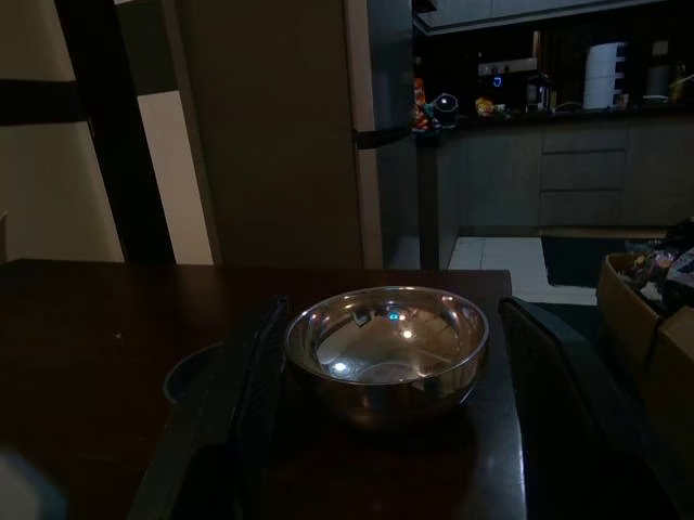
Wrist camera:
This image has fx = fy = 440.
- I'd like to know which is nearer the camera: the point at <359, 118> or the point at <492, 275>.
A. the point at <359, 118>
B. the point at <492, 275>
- B. the point at <492, 275>
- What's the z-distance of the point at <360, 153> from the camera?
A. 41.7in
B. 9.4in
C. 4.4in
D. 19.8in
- A. 41.7in
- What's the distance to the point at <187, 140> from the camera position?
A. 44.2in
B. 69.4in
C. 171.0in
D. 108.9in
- A. 44.2in
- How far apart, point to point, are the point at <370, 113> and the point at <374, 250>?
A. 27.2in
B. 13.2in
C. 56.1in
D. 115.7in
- B. 13.2in
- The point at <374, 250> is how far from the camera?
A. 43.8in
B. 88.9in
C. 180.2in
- A. 43.8in
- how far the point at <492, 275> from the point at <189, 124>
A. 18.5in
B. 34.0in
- B. 34.0in
